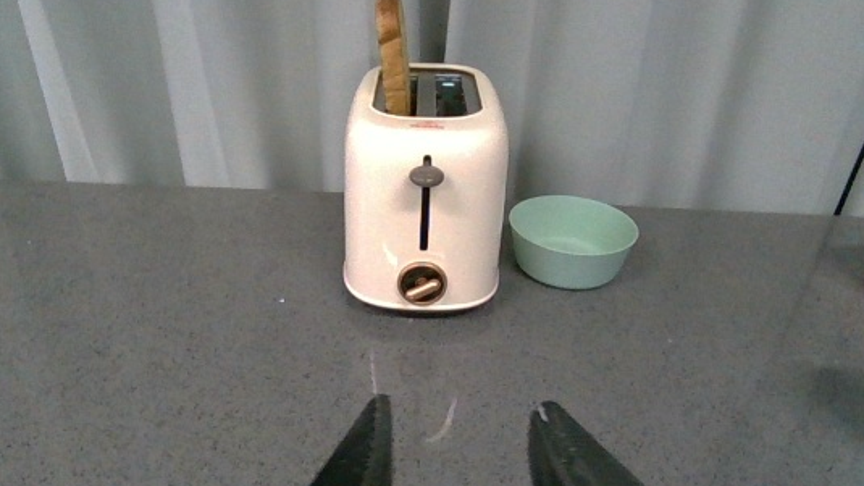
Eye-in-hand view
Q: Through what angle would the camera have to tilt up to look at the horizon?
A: 28 degrees
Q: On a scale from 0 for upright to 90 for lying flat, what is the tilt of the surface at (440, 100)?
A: 88 degrees
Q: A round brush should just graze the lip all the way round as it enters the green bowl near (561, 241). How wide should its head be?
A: 0.124 m
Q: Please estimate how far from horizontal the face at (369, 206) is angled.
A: 89 degrees
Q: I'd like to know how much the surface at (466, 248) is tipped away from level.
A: 88 degrees
